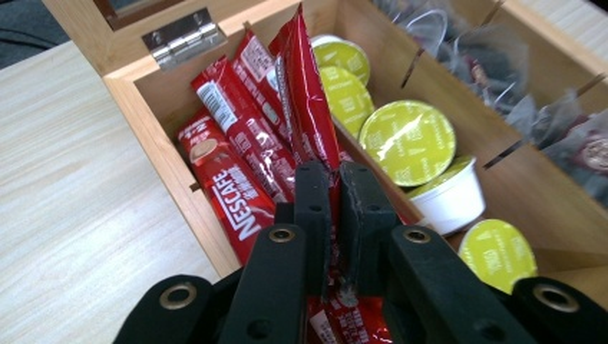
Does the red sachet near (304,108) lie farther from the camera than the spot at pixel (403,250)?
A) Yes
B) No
A
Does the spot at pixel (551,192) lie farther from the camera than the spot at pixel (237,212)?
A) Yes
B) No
A
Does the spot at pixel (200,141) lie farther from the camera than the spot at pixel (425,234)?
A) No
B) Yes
B
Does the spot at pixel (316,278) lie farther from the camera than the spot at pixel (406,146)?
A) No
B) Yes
A
